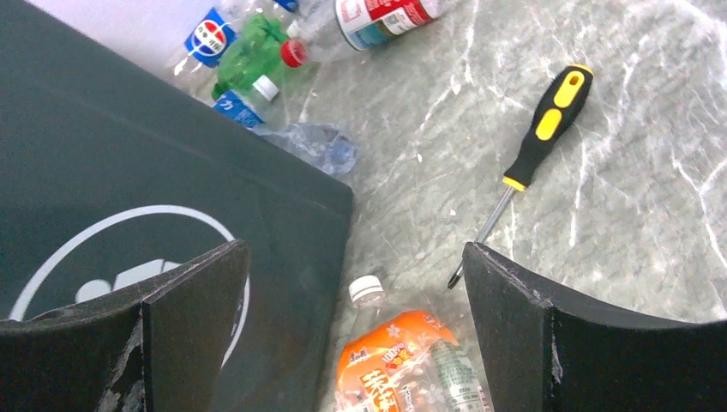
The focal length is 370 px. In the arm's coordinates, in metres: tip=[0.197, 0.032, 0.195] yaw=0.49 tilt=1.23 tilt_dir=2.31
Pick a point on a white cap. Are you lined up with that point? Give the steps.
White cap: pixel (367, 285)
Going straight down, the gripper lands at: (499, 281)
Offset right in the picture ≈ -0.112 m
Offset up in the picture ≈ 0.001 m
Picture right, in the arm's axes = (cos(yaw), sin(yaw)) = (cos(0.49), sin(0.49)) = (0.882, 0.471)
Picture up, in the arm's axes = (-sin(yaw), cos(yaw)) = (-0.471, 0.882)
Move = offset right × picture right + offset up × picture up = -0.112 × (0.882, 0.471) + 0.001 × (-0.471, 0.882) = (-0.099, -0.052) m
Target = tip + move = (0.197, 0.032) + (-0.099, -0.052) = (0.098, -0.020) m
Distance to move = √((-0.099)² + (-0.052)²) = 0.112 m
Lined up (within 0.02 m)? 0.112 ≥ 0.02, so no
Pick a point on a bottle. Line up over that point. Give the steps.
Bottle: pixel (346, 26)
Going straight down, the gripper lands at: (499, 281)
Offset right in the picture ≈ -0.117 m
Offset up in the picture ≈ 0.265 m
Picture right, in the arm's axes = (cos(yaw), sin(yaw)) = (cos(0.49), sin(0.49)) = (0.882, 0.471)
Picture up, in the arm's axes = (-sin(yaw), cos(yaw)) = (-0.471, 0.882)
Move = offset right × picture right + offset up × picture up = -0.117 × (0.882, 0.471) + 0.265 × (-0.471, 0.882) = (-0.228, 0.179) m
Target = tip + move = (0.197, 0.032) + (-0.228, 0.179) = (-0.031, 0.211) m
Distance to move = √((-0.228)² + 0.179²) = 0.290 m
Lined up before moving (within 0.02 m)? 0.290 ≥ 0.02, so no
